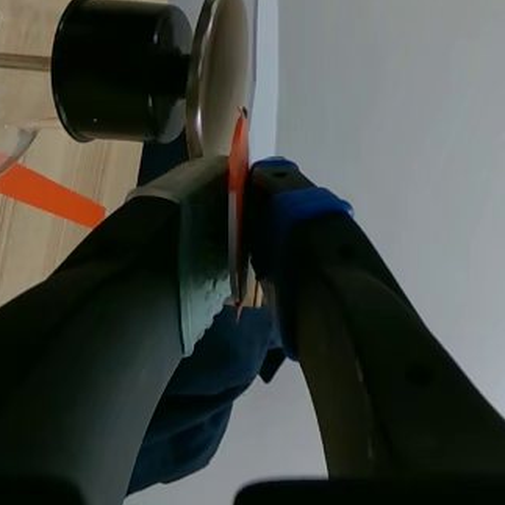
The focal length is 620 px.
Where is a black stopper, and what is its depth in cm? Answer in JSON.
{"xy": [121, 52], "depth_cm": 14.5}
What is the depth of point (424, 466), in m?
0.055
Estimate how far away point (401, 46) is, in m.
0.733
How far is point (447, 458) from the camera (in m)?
0.056
